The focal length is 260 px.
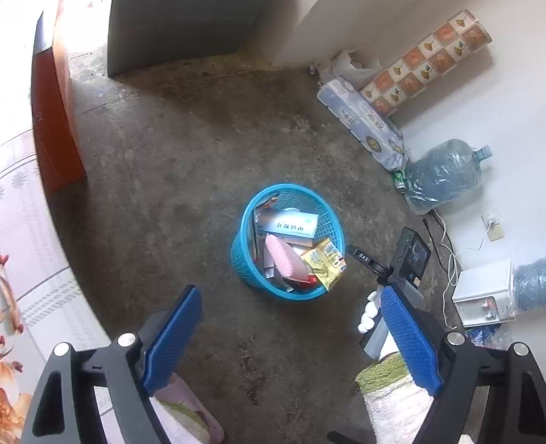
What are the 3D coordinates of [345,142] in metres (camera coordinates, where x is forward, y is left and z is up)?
(1.042, -0.310, 0.347)

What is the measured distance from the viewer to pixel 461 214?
3.783ft

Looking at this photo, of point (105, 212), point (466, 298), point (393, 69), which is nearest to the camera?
point (105, 212)

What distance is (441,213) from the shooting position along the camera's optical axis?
1.26m

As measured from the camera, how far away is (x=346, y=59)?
3.348 feet

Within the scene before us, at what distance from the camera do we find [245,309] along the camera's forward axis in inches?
25.50

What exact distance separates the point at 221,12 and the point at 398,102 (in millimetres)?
867

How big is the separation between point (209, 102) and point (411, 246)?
761mm

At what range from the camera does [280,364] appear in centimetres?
63.3

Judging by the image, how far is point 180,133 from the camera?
2.342ft

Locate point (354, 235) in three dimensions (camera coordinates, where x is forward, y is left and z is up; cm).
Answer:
(89.6, -29.4, -4.9)

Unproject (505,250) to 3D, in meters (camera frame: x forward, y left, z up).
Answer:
(0.982, -1.289, -0.163)

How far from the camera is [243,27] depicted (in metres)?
0.78

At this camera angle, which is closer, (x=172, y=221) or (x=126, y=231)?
(x=126, y=231)

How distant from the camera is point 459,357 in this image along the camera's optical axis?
5.6cm

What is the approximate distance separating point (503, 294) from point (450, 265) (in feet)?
1.27

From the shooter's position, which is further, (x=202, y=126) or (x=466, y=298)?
(x=466, y=298)

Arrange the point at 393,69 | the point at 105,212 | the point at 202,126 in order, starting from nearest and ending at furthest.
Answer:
1. the point at 105,212
2. the point at 202,126
3. the point at 393,69

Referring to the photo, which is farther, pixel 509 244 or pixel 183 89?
pixel 509 244

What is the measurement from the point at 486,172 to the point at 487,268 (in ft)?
1.82

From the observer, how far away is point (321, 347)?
703mm

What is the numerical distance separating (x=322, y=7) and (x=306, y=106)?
1.447 ft

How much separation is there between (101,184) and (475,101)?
5.003 feet
